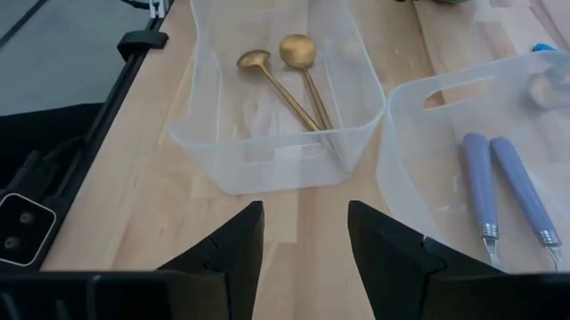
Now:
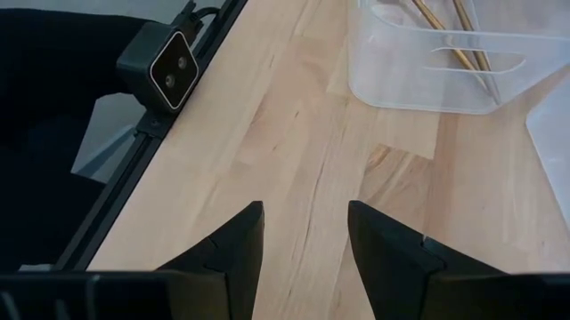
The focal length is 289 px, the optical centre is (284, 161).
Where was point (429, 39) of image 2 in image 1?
[243, 145]
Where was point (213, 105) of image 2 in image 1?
[79, 242]
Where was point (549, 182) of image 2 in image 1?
hidden
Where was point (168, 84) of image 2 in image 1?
[11, 246]
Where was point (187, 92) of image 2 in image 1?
[45, 241]
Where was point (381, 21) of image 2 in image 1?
[191, 144]
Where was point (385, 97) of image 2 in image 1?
[243, 190]
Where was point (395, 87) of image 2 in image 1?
[246, 181]
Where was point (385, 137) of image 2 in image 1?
hidden
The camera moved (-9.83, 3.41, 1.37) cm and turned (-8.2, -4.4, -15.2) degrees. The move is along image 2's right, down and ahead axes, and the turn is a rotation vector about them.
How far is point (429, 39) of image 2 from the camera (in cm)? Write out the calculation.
In image 1: (243, 145)
Lens distortion: small
Corrected for the turn = (243, 145) rotated by (8.2, 4.4, 15.2) degrees = (276, 96)
Shift in x = 276 - 429 = -153 px
Pixels from centre = 276 - 284 = -8 px
Depth = (focal length * move right - pixels from centre * move ahead) / shift = (289 * (-9.83) - (-8) * 1.37) / (-153) = (-2840.87 - (-10.96)) / (-153) = -2829.91 / (-153) = 18.5 cm
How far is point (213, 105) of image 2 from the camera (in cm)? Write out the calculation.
In image 1: (79, 242)
Lens distortion: small
Corrected for the turn = (79, 242) rotated by (8.2, 4.4, 15.2) degrees = (106, 147)
Shift in x = 106 - 213 = -107 px
Pixels from centre = 106 - 284 = -178 px
Depth = (focal length * move right - pixels from centre * move ahead) / shift = (289 * (-9.83) - (-178) * 1.37) / (-107) = (-2840.87 - (-243.86)) / (-107) = -2597.01 / (-107) = 24.3 cm
